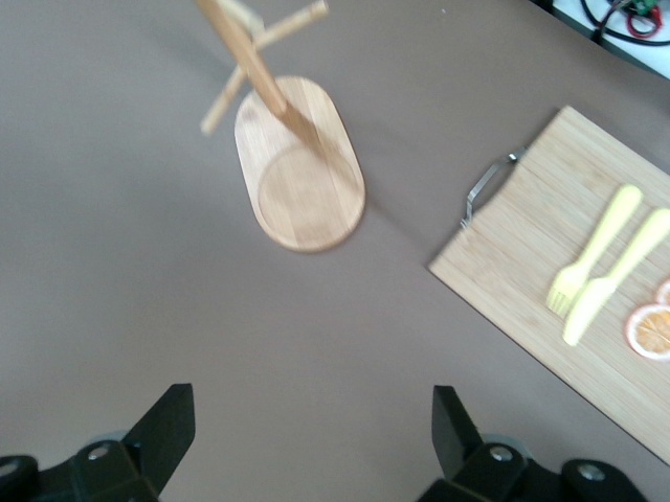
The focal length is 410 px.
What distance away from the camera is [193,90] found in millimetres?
525

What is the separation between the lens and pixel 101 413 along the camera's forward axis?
20.11 inches

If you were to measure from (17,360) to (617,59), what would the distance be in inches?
32.62

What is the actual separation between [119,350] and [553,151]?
0.57m

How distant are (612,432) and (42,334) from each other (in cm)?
69.6

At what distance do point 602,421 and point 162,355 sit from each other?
1.678ft

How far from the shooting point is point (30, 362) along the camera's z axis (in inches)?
20.83

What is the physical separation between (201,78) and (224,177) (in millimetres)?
136

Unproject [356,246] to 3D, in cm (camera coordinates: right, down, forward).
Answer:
(2.1, -1.1, 48.3)

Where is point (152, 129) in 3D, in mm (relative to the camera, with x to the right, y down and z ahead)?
(-244, -166, 529)

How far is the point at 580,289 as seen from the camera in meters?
0.43

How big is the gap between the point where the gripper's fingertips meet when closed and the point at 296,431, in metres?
0.35

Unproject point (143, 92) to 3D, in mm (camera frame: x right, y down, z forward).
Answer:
(-258, -216, 534)

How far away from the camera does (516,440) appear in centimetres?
44.4

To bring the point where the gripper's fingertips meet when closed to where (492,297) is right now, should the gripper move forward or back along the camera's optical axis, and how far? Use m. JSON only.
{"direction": "forward", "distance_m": 0.279}

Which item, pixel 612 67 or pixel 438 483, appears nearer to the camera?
pixel 438 483

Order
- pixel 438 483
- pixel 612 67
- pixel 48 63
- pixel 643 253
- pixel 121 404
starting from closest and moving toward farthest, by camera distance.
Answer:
pixel 438 483, pixel 643 253, pixel 612 67, pixel 121 404, pixel 48 63

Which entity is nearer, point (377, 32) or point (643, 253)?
point (643, 253)

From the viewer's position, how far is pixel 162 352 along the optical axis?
1.658 ft

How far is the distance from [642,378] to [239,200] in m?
0.49

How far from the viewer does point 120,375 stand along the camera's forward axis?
511mm

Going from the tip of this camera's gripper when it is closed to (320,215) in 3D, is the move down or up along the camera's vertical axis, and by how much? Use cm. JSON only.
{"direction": "up", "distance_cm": 10.9}

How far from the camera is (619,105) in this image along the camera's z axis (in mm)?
454

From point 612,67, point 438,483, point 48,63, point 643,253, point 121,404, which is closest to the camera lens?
point 438,483

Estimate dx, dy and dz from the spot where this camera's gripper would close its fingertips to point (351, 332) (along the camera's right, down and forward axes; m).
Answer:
(0.025, 0.028, 0.312)

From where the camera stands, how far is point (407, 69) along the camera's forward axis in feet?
1.61

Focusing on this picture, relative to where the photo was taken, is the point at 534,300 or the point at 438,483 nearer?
the point at 438,483
